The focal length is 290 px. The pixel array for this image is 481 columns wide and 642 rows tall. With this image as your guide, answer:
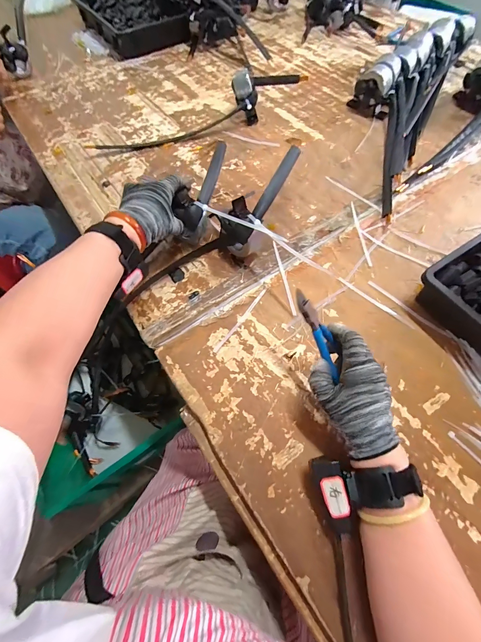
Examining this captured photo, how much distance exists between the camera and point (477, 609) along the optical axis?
0.248 metres

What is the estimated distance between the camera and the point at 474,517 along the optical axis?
0.327 m

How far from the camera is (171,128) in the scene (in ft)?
2.199

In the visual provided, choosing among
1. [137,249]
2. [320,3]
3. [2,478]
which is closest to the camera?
[2,478]

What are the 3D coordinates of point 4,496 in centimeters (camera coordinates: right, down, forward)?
(-14.7, 10.9, 18.0)

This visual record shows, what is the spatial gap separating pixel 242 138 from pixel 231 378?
54.1 centimetres

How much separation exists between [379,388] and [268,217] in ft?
1.159

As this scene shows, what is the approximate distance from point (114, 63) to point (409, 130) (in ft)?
2.661

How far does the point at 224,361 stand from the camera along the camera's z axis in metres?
0.416

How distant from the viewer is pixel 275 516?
33.3 cm

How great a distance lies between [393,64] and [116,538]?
3.443ft

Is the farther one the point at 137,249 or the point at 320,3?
the point at 320,3

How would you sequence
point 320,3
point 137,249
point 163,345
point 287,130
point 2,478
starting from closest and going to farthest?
point 2,478 < point 137,249 < point 163,345 < point 287,130 < point 320,3

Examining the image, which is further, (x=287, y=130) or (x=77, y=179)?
(x=287, y=130)

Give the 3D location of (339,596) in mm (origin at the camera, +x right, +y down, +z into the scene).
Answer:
(101, 280, 295)

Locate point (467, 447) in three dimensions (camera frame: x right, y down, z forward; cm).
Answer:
(27.9, 15.6, 35.6)

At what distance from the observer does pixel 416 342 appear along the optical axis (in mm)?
420

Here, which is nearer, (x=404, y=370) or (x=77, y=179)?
(x=404, y=370)

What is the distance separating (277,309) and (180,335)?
154 millimetres

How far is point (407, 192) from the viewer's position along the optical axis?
0.553 meters

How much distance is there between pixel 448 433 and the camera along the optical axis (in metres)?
0.366

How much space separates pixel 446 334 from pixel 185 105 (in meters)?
0.759

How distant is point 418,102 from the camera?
26.16 inches
